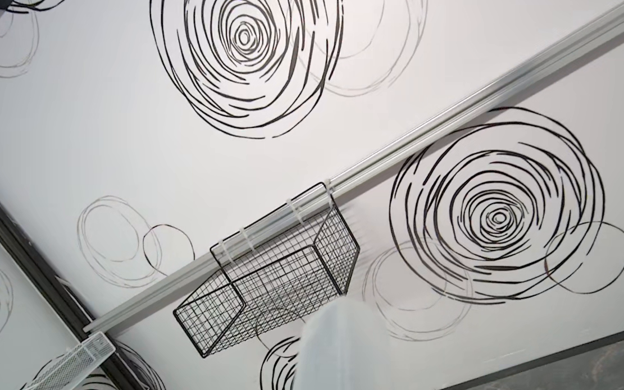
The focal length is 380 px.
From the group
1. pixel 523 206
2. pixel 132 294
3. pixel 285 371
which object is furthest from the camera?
pixel 132 294

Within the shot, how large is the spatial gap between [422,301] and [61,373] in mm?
731

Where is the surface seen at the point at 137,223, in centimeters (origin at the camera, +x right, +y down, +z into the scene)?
(-35.2, 5.9, 80.1)

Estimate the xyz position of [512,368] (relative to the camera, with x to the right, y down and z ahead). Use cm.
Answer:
(36.4, 29.5, 62.6)

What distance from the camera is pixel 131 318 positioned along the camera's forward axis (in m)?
0.90

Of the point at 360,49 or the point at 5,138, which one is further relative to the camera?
the point at 5,138

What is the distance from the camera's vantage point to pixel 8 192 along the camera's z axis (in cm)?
87.4

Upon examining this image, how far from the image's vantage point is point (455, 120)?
541 millimetres

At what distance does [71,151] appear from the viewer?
2.603 ft

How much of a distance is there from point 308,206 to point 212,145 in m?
0.21

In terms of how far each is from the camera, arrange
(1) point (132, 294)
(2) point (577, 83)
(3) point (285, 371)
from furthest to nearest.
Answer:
(1) point (132, 294) → (3) point (285, 371) → (2) point (577, 83)

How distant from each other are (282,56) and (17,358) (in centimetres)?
76.9

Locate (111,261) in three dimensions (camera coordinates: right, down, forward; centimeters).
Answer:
(-43.4, 14.1, 85.5)

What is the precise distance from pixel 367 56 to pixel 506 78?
0.20 meters

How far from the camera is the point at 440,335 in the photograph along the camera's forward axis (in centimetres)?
67.0

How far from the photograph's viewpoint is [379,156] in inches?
23.14

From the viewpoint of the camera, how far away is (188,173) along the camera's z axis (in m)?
0.73

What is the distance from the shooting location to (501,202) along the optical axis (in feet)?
1.91

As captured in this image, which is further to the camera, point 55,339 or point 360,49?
point 55,339

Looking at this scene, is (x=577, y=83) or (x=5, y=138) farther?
(x=5, y=138)

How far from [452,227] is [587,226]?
0.20 meters

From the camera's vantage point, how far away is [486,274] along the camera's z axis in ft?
2.03

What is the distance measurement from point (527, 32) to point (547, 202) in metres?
0.23
